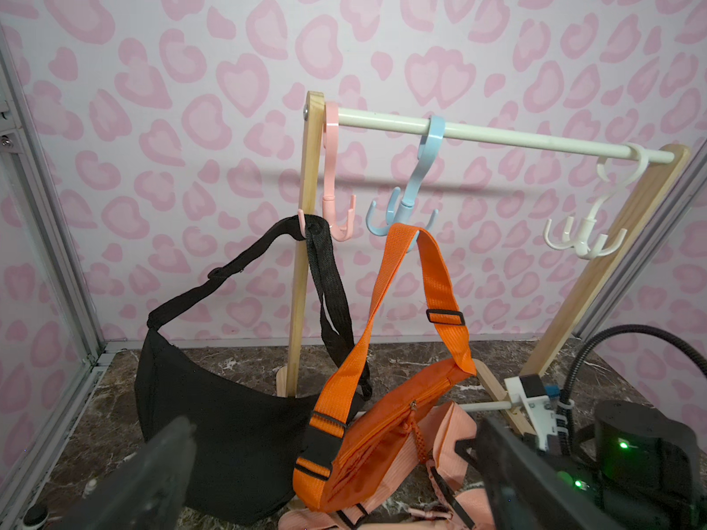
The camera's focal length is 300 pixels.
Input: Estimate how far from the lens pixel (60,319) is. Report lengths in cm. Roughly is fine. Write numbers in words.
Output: Forty-eight centimetres.
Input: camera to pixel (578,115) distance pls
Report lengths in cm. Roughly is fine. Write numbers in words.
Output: Fifty-seven centimetres.
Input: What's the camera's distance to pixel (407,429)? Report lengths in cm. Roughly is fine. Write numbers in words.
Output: Forty-six centimetres.
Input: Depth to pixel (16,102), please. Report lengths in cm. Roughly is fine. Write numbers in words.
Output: Thirty-five centimetres.
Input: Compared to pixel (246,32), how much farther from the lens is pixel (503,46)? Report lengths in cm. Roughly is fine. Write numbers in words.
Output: Nine centimetres.
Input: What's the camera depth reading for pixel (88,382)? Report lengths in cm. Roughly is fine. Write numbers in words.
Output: Forty-nine centimetres.
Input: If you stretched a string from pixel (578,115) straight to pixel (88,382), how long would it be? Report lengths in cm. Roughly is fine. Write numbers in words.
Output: Ninety-nine centimetres.
